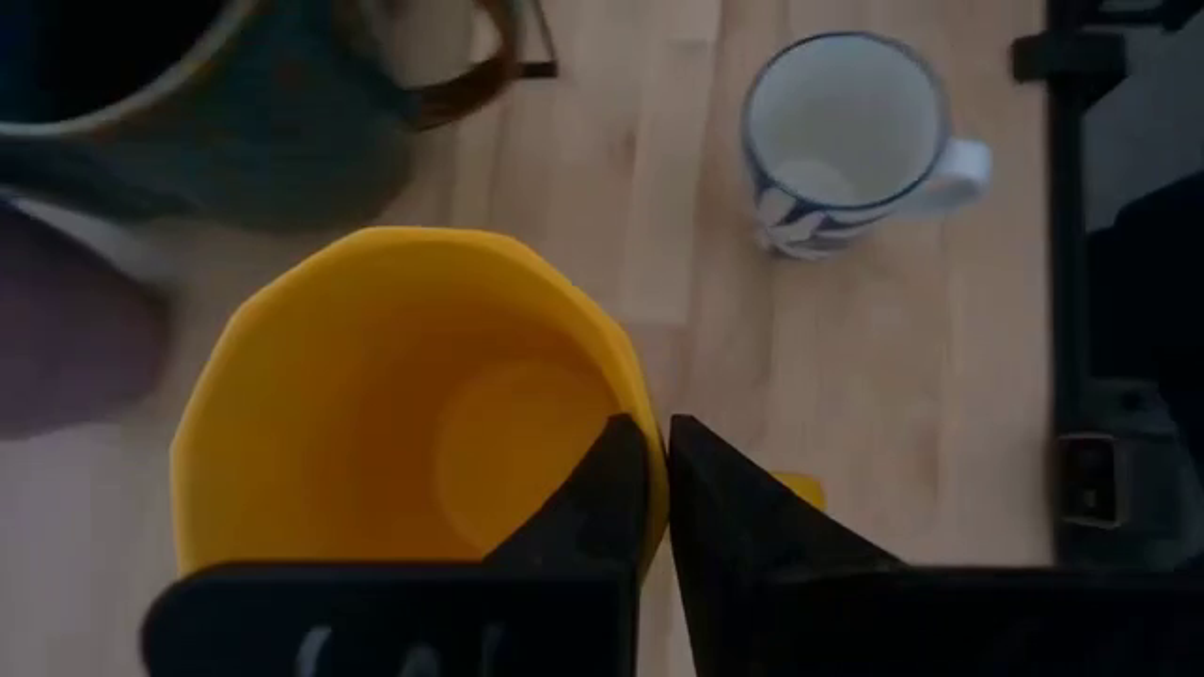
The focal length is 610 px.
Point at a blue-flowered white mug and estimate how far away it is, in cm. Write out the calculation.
Pixel: (855, 157)
Edge pixels: (751, 172), (944, 99)
Size in pixels = sqrt((944 - 751)**2 + (172 - 99)**2) = 206 px
Actual size ~ 8.8 cm
Depth = focal length * actual size / size in pixels = 610 * 8.8 / 206 = 26.1 cm
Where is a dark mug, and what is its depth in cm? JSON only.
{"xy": [256, 141], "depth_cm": 16.2}
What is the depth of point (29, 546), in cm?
37.9
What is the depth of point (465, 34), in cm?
41.2
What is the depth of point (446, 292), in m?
0.126
